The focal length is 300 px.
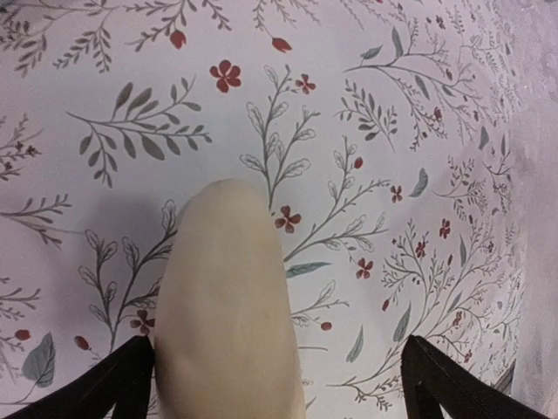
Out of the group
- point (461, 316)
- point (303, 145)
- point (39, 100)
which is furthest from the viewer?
point (461, 316)

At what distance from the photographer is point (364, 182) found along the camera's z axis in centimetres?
17.4

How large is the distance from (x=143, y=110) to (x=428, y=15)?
0.263 metres

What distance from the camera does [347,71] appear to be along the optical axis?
0.556 feet

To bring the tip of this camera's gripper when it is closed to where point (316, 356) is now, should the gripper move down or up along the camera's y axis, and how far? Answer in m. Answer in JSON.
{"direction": "down", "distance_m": 0.039}

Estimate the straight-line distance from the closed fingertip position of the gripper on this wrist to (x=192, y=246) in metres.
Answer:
0.048

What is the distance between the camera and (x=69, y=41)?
0.334 feet

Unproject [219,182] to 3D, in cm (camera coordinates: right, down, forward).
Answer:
(-2.4, -1.0, 12.5)

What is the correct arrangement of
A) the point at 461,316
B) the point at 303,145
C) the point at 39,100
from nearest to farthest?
the point at 39,100 → the point at 303,145 → the point at 461,316

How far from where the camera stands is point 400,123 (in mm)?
190

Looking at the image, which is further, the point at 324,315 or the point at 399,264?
the point at 399,264

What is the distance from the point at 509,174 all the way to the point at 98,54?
40.7 centimetres

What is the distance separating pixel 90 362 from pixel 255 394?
0.086 meters

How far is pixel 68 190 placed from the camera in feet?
0.350

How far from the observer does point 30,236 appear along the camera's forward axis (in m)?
0.099

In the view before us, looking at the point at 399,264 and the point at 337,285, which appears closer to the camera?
the point at 337,285

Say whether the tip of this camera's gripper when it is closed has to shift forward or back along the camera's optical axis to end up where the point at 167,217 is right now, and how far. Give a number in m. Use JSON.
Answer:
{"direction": "forward", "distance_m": 0.033}

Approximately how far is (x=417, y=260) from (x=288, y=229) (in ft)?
0.364

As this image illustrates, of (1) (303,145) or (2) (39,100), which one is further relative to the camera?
(1) (303,145)

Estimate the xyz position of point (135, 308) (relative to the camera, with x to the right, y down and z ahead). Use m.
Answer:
(-0.064, 0.047, 0.119)

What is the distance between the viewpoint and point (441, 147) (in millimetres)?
213

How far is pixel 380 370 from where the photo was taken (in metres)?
0.187

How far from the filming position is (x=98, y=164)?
0.112 m

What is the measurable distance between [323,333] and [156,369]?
102 mm

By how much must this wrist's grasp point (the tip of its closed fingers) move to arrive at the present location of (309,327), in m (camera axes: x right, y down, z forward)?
(0.019, 0.018, 0.066)

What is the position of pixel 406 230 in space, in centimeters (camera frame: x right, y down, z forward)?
(9.1, 1.7, 19.3)

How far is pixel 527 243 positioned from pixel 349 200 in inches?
14.48
